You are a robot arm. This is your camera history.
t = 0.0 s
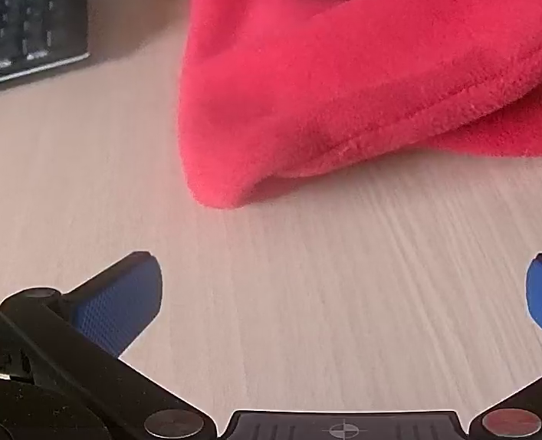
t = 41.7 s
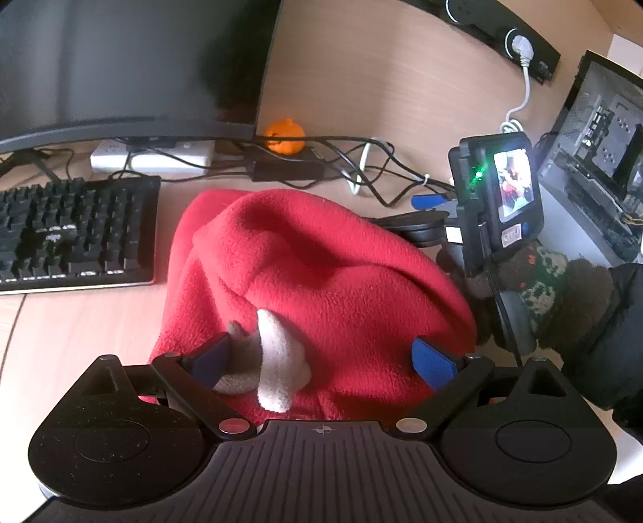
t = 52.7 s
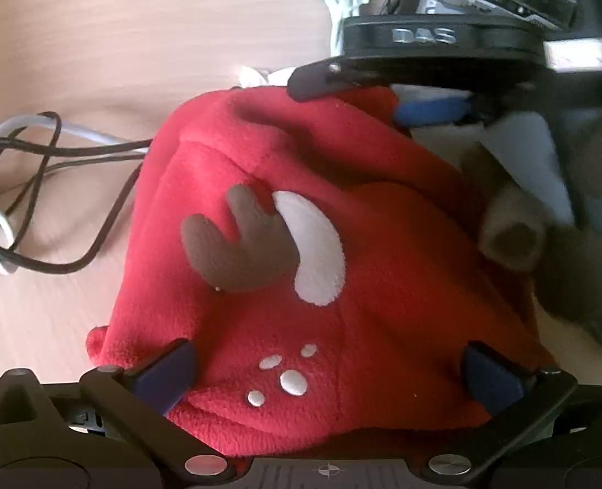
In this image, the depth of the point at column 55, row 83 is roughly 0.242 meters.
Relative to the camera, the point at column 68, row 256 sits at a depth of 0.240 meters.
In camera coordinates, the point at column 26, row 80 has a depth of 0.224 meters.
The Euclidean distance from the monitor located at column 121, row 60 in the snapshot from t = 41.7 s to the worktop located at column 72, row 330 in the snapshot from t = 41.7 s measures 0.256 meters.
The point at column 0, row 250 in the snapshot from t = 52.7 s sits 0.180 meters from the camera.
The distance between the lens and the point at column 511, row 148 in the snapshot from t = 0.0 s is 0.273 meters.
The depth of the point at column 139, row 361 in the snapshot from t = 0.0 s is 0.240 meters.
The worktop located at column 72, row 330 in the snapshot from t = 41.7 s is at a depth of 0.184 meters.
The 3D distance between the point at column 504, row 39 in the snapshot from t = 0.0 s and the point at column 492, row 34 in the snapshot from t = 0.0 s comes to 0.006 meters.
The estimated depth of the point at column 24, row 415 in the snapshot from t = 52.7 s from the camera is 0.072 meters.
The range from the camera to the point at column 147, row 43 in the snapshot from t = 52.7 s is 0.275 meters.
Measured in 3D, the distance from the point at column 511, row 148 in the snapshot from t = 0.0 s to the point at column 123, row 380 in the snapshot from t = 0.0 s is 0.250 meters.
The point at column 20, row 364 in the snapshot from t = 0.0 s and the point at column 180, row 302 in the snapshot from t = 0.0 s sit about 0.170 meters from each other.
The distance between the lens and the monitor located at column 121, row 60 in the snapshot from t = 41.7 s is 0.192 meters.
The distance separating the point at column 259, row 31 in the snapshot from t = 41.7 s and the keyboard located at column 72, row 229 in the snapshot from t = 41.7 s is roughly 0.257 meters.
